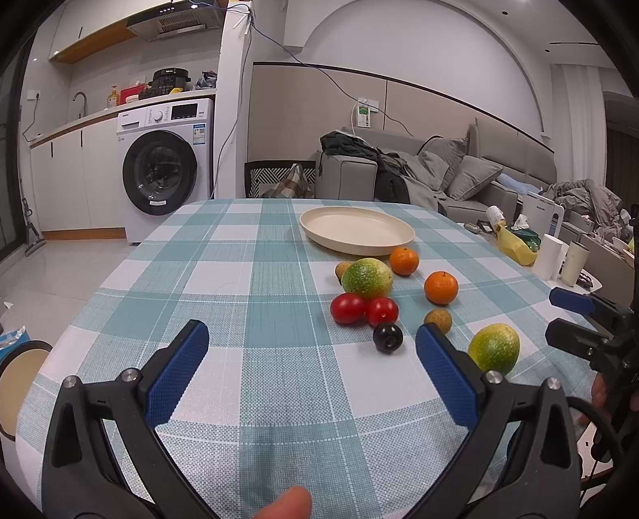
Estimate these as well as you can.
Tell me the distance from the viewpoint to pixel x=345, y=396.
About 192 mm

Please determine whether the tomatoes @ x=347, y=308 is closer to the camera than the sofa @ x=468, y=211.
Yes

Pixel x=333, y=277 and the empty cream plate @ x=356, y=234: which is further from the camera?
The empty cream plate @ x=356, y=234

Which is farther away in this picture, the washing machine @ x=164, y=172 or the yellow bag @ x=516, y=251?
The washing machine

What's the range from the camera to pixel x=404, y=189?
About 1482 mm

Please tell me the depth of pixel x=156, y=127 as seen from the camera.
About 1208 mm

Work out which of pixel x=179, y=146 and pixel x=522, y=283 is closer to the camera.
Pixel x=522, y=283

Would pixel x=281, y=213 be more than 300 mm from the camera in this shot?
Yes

